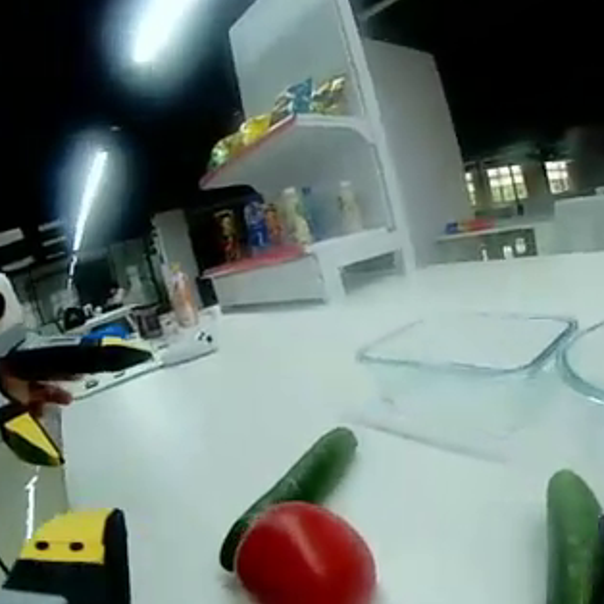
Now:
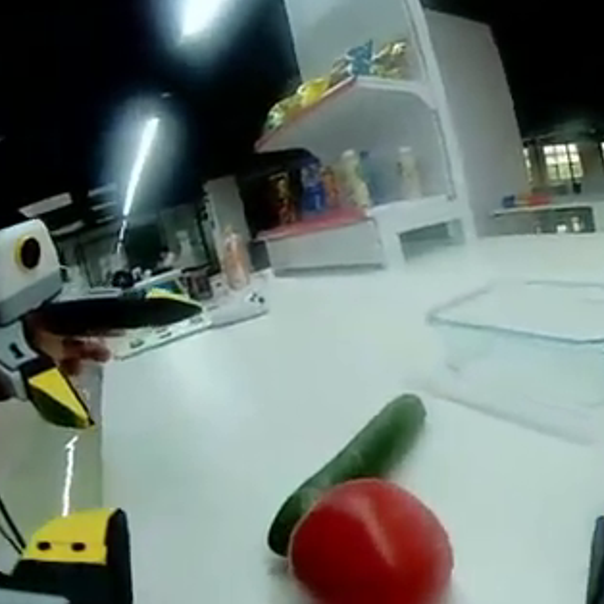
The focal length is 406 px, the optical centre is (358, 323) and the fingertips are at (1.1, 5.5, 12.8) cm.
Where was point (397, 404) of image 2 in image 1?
[330, 437]
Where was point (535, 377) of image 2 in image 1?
[456, 406]
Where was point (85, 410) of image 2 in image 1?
[56, 450]
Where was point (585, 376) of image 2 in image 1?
[502, 402]
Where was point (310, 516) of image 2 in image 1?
[251, 534]
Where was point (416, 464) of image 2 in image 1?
[349, 489]
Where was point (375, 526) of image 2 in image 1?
[305, 542]
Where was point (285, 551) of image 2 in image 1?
[232, 566]
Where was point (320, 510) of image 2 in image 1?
[258, 529]
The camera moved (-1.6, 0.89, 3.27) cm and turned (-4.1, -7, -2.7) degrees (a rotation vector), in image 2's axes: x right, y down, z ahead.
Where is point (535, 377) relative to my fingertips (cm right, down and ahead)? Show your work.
Same point in image 1: (456, 406)
Lens distortion: too large to triangulate
Estimated depth ≈ 29.3 cm
Right of the camera ≈ 13.8 cm
Down from the camera ≈ 4.2 cm
From the fingertips = (right, down, depth) − fingertips = (13.8, 4.2, 29.3) − (1.1, 5.5, 12.8) = (12.7, -1.3, 16.5) cm
Between the fingers? no
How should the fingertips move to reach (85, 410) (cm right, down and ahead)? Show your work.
Same point in image 1: (56, 450)
Lens distortion: too large to triangulate
Estimated depth ≈ 18.3 cm
Right of the camera ≈ -15.0 cm
Down from the camera ≈ 4.8 cm
From the fingertips = (right, down, depth) − fingertips = (-15.0, 4.8, 18.3) − (1.1, 5.5, 12.8) = (-16.1, -0.7, 5.5) cm
Between the fingers? no
